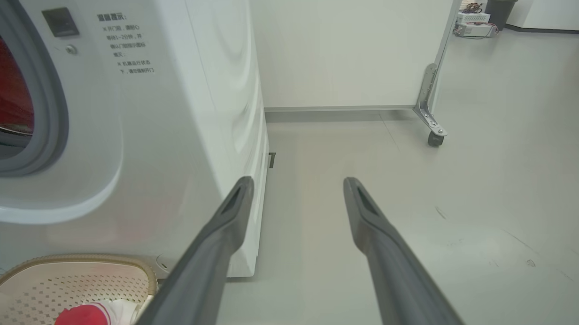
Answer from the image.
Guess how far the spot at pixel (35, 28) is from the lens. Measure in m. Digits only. 0.17
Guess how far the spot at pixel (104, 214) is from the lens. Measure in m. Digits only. 0.28
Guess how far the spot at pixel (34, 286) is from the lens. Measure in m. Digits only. 0.33
